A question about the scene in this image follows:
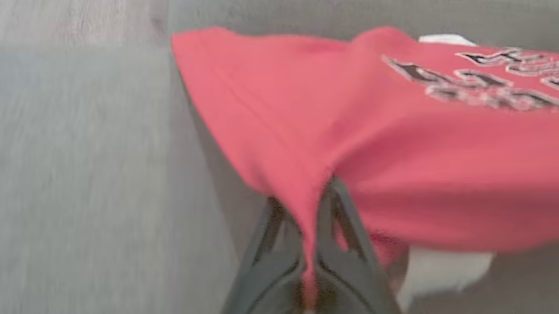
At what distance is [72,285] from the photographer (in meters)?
0.165

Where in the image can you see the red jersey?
(527, 165)

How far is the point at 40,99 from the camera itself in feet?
0.742

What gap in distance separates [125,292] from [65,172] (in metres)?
0.061

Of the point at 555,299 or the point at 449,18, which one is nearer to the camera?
the point at 555,299

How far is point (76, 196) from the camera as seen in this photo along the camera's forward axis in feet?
0.623

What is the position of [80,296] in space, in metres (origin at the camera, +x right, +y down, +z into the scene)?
(-0.064, 0.045, 0.163)

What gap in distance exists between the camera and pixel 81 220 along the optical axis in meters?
0.183

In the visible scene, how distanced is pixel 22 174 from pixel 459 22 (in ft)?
1.419

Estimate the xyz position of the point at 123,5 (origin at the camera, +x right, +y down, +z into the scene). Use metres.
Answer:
(-0.299, -0.293, 0.949)

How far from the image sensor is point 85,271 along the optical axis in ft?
0.554

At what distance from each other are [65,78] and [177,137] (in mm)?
67

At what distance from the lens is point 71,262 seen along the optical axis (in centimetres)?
17.0

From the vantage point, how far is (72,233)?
178 mm

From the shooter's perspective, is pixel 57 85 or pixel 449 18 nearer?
pixel 57 85

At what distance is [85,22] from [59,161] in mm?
776

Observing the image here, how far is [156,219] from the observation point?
0.615 feet
